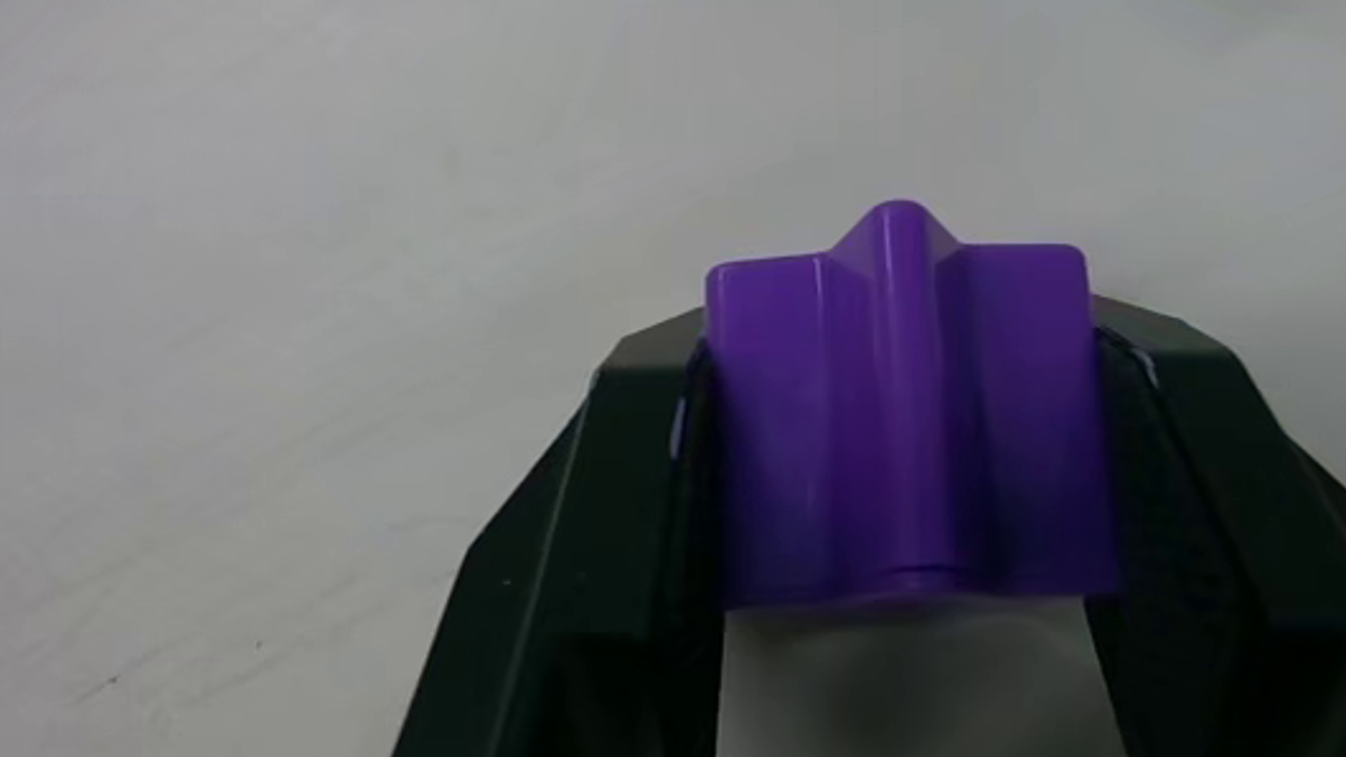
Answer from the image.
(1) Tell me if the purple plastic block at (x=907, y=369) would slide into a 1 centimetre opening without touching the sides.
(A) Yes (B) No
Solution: B
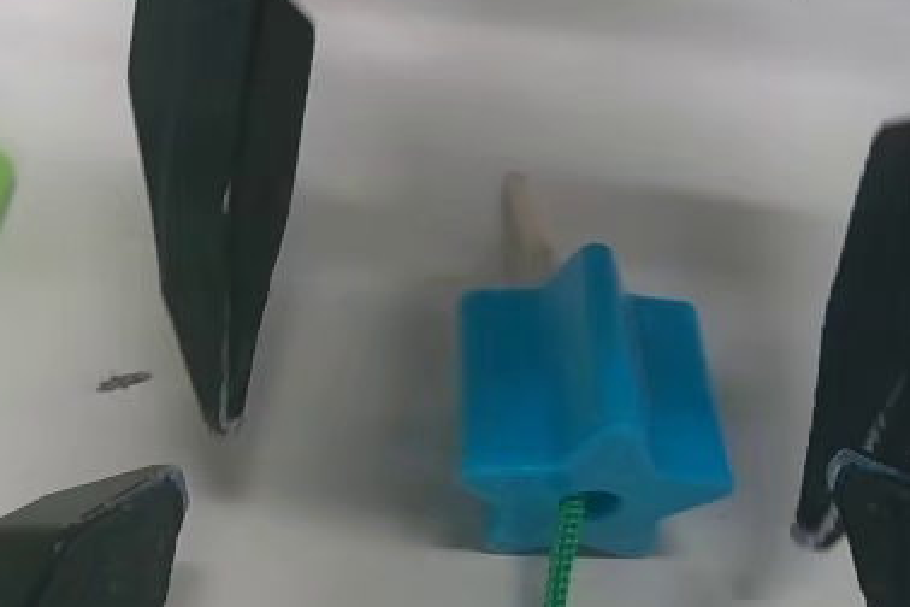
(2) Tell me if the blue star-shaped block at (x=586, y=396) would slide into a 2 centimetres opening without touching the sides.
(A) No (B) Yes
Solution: A
